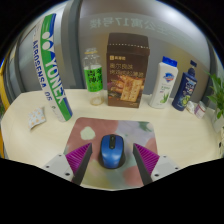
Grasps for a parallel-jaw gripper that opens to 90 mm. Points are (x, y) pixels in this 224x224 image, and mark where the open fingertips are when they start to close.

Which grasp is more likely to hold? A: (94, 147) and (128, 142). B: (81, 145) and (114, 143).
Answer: A

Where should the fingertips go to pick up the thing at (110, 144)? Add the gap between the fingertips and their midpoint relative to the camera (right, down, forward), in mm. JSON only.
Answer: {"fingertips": [[95, 153], [128, 148]], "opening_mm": 82, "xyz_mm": [0, 96, 198]}

